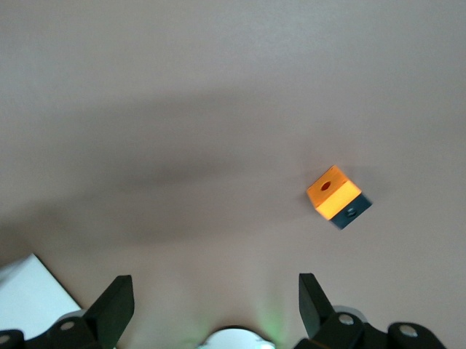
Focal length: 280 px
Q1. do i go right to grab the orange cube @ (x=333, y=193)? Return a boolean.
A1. true

